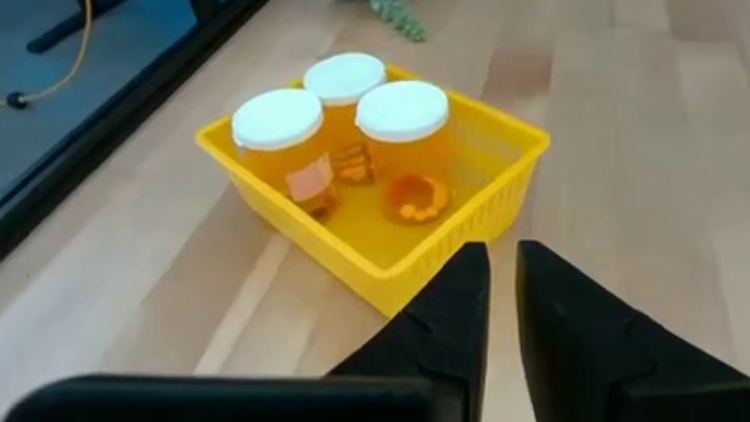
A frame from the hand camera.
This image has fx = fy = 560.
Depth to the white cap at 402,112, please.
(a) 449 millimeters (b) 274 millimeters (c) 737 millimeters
b
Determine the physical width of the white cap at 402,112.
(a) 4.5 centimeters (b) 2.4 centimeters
a
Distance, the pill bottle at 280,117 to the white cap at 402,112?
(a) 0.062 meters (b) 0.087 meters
a
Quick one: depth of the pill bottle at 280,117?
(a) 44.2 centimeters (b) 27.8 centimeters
b
